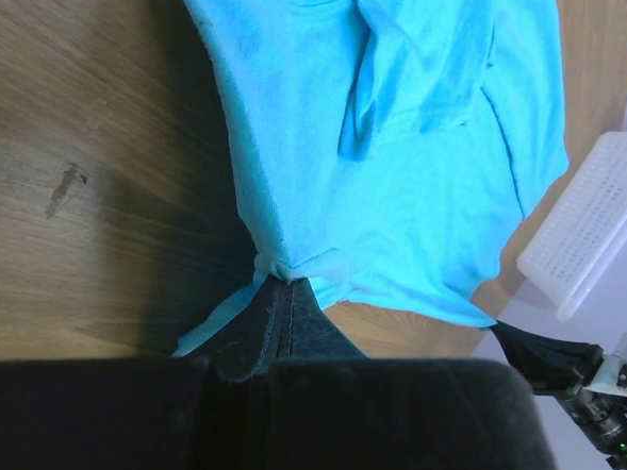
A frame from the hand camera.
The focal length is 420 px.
What's the distance to the spot at pixel (61, 96) from the camera position?
=> Close to 14.9 cm.
how far away is the spot at pixel (468, 155) from the spot at pixel (598, 365)
=> That's roughly 33.5 cm.
Which of the two, the spot at pixel (256, 26) or the spot at pixel (421, 338), is further from the camera?
=> The spot at pixel (421, 338) is more distant.
How far does the spot at pixel (362, 175) lie from the point of view of this shot?
=> About 29.1 cm from the camera.
What's the camera's distance to the spot at pixel (468, 155)?
=> 39.6 cm from the camera.
Distance of the spot at pixel (598, 365) from the lens?
=> Close to 51.6 cm.
